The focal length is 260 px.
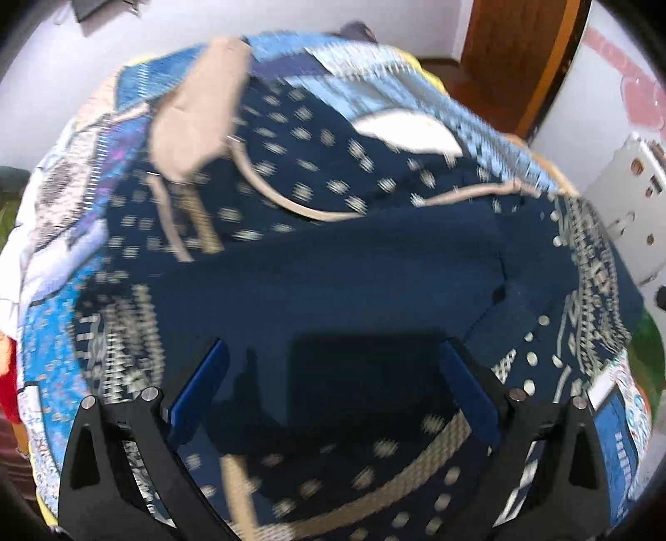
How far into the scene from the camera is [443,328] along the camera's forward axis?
0.138m

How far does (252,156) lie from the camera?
0.560ft

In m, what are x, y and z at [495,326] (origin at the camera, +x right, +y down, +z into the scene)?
(0.097, 0.035, 0.129)

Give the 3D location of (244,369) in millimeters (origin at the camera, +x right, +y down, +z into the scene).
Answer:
(-56, 63, 144)

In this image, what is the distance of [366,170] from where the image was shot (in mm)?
173

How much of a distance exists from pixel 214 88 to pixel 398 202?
0.201 meters

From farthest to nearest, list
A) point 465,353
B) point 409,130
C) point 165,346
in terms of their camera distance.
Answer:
point 409,130
point 165,346
point 465,353

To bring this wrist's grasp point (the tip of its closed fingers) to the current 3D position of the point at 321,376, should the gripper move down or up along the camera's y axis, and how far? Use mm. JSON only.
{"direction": "down", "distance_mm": 26}

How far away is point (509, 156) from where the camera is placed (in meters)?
0.180

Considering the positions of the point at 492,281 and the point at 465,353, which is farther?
the point at 492,281

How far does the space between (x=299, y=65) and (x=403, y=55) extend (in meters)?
0.169

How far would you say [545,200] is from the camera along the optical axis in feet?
0.482

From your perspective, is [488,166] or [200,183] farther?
[488,166]

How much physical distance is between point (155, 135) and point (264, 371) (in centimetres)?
26.6

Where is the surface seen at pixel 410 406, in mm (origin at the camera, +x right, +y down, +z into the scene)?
(42, 76, 122)

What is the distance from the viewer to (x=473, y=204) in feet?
0.506

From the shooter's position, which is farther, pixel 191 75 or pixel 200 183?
pixel 191 75

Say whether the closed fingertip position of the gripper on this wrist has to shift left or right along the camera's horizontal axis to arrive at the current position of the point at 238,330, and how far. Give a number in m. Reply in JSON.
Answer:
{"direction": "left", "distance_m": 0.062}

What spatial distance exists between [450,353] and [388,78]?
330 mm

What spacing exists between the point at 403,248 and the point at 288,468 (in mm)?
150

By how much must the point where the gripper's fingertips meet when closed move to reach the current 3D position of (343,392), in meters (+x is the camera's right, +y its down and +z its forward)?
(0.005, 0.034, 0.000)

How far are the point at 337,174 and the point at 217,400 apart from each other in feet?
0.582

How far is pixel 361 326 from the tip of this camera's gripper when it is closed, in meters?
0.021

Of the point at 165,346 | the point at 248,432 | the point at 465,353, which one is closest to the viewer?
the point at 465,353

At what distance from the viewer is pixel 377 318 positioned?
0.145m

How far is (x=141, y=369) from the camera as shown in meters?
0.169

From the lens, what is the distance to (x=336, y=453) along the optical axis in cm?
11.6
